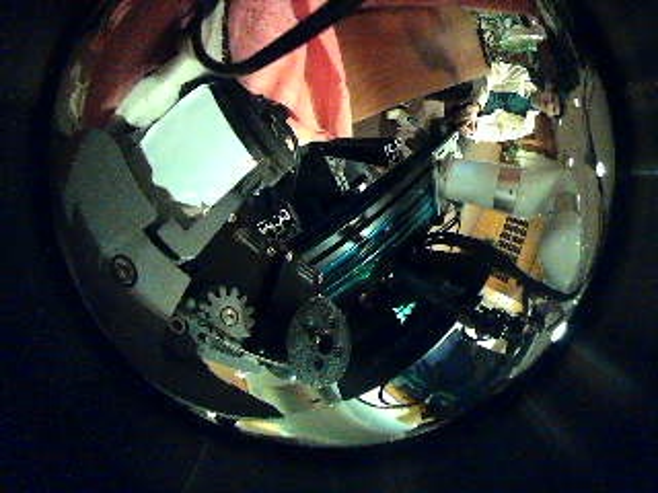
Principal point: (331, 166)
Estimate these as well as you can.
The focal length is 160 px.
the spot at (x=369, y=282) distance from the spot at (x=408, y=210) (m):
0.16
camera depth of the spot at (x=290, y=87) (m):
0.09
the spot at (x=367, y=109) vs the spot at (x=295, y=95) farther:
spot at (x=367, y=109)
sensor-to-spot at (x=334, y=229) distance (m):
0.20
